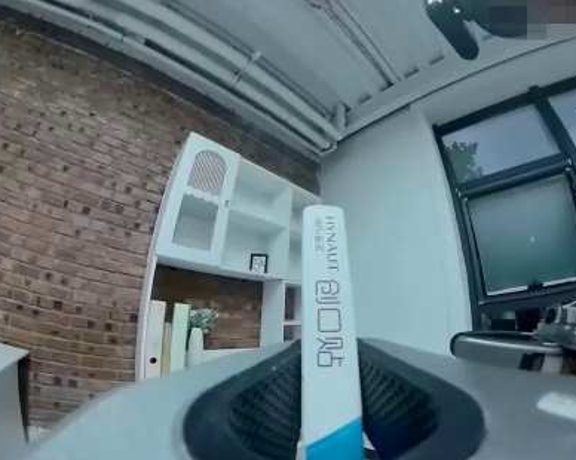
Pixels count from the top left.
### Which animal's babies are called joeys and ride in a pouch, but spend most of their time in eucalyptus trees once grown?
That animal is the koala.

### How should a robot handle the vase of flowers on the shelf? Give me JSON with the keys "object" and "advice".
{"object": "vase of flowers", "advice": "Grip the vase gently around its body, keep it upright and avoid crushing or snagging the flowers."}

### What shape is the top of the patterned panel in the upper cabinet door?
A rounded arch

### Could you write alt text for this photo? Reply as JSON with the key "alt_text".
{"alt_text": "A slim white and blue package with printed lettering stands upright close to the camera, in a room with a brick wall, a white shelving unit and a dark-framed window."}

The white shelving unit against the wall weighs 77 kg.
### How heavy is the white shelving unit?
The white shelving unit weighs 77 kg.

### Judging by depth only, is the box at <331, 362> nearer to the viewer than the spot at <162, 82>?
Yes

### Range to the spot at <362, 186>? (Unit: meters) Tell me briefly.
1.8 m or so.

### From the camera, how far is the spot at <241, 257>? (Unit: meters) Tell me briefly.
1.4 m, roughly.

